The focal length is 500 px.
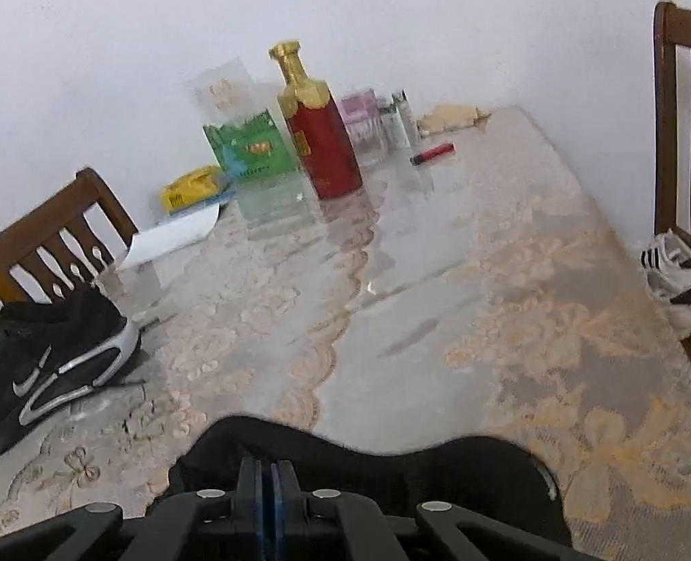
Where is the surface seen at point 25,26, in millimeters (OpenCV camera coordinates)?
(-801, -715, 1023)

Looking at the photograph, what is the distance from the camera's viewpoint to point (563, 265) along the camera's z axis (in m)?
0.431

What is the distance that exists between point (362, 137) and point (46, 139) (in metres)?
0.892

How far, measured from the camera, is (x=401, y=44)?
1.002 m

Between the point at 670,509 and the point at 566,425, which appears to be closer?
the point at 670,509

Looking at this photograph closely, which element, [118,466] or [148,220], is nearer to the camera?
[118,466]

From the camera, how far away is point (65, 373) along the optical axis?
46.0 centimetres

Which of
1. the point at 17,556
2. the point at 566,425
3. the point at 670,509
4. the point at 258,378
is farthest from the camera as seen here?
the point at 258,378

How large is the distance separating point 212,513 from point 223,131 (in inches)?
43.21

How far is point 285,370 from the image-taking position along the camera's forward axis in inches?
16.55

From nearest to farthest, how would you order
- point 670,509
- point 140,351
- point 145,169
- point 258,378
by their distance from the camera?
1. point 670,509
2. point 258,378
3. point 140,351
4. point 145,169

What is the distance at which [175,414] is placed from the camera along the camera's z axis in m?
0.410

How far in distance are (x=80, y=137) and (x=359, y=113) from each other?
774mm

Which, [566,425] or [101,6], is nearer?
[566,425]

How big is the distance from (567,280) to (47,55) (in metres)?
1.298

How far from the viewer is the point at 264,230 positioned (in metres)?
0.772

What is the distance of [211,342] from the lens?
1.666 feet

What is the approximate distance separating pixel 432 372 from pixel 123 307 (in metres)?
0.511

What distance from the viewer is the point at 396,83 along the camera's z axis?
3.428 ft

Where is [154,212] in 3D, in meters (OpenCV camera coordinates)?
(-0.493, -0.188, 1.253)

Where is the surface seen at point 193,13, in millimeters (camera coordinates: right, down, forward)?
(-317, -624, 1007)

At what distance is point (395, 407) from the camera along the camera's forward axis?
1.116 feet

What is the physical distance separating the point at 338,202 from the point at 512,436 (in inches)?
21.72
